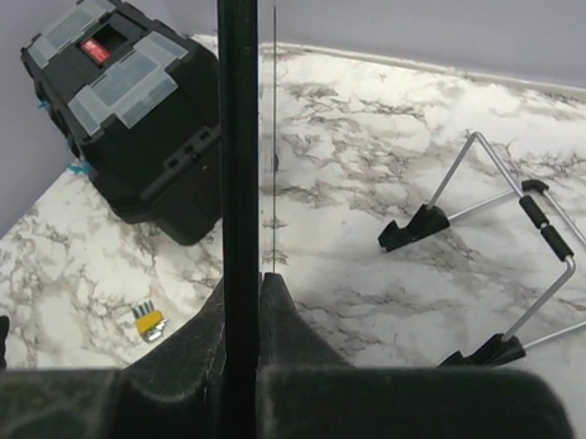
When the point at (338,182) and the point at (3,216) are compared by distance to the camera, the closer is the point at (338,182).
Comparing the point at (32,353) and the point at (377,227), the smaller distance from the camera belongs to the point at (377,227).
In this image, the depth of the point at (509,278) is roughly 0.470 m.
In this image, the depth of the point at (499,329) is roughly 0.447 m.
